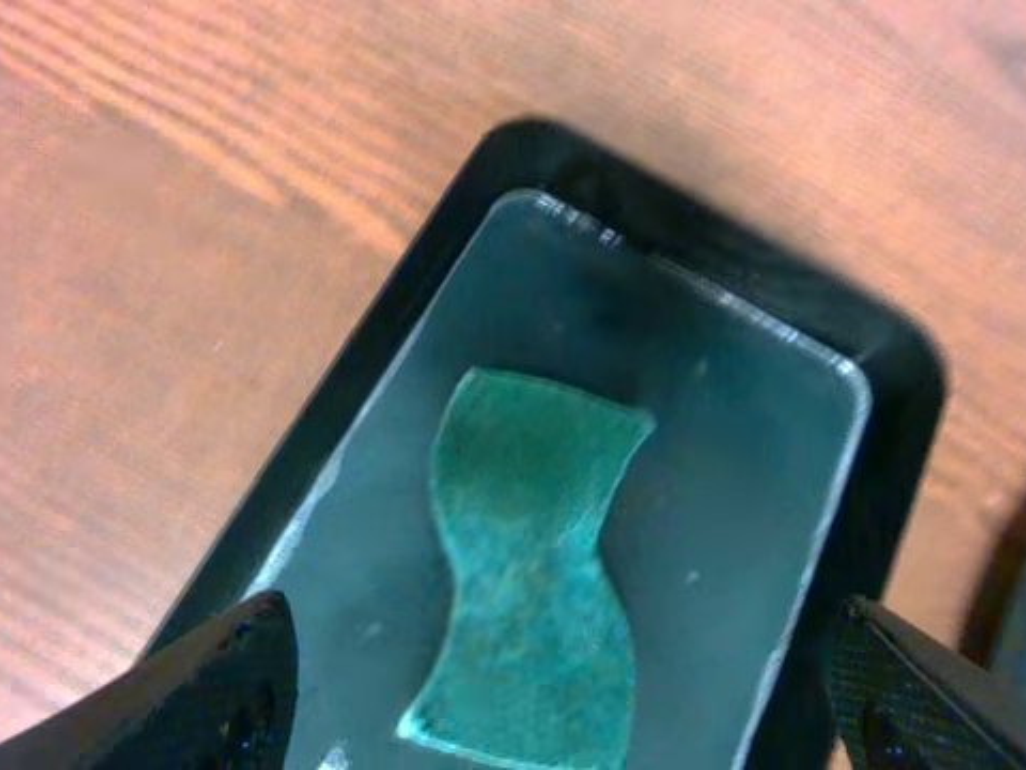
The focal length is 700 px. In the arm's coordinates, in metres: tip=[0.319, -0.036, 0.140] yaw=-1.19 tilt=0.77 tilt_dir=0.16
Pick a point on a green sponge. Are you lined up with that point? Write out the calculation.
Green sponge: at (522, 704)
Where the gripper would land if lowered vertically: (476, 610)
Offset right in the image: about 0.014 m
Offset up in the image: about -0.026 m
Image right, in the arm's axes = (cos(yaw), sin(yaw)) = (cos(-1.19), sin(-1.19)) = (0.372, -0.928)
Image up, in the arm's axes = (-sin(yaw), cos(yaw)) = (0.928, 0.372)
Move = offset right * image right + offset up * image up = 0.014 * (0.372, -0.928) + (-0.026) * (0.928, 0.372) = (-0.019, -0.023) m
Goal = tip + move = (0.319, -0.036) + (-0.019, -0.023) = (0.300, -0.059) m
Length of the move = sqrt((-0.019)^2 + (-0.023)^2) = 0.030 m
Lined up (within 0.02 m)? 0.030 >= 0.02, so no
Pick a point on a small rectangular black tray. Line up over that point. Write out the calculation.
Small rectangular black tray: at (573, 279)
Where the gripper would land if lowered vertically: (476, 610)
Offset right in the image: about 0.034 m
Offset up in the image: about 0.121 m
Image right, in the arm's axes = (cos(yaw), sin(yaw)) = (cos(-1.19), sin(-1.19)) = (0.372, -0.928)
Image up, in the arm's axes = (-sin(yaw), cos(yaw)) = (0.928, 0.372)
Move = offset right * image right + offset up * image up = 0.034 * (0.372, -0.928) + 0.121 * (0.928, 0.372) = (0.125, 0.013) m
Goal = tip + move = (0.319, -0.036) + (0.125, 0.013) = (0.444, -0.023) m
Length of the move = sqrt(0.125^2 + 0.013^2) = 0.126 m
Already lined up (within 0.02 m)? 0.126 >= 0.02, so no
